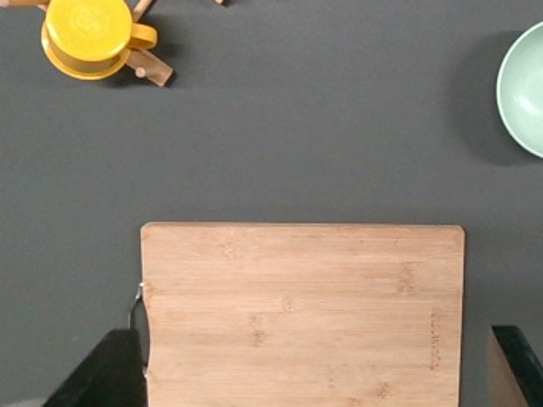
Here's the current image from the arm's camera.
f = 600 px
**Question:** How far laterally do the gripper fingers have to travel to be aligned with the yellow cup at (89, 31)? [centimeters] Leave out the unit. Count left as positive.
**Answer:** 21.0

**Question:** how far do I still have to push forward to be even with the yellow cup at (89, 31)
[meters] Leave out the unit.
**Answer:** 0.336

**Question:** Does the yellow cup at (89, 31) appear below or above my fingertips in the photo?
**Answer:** above

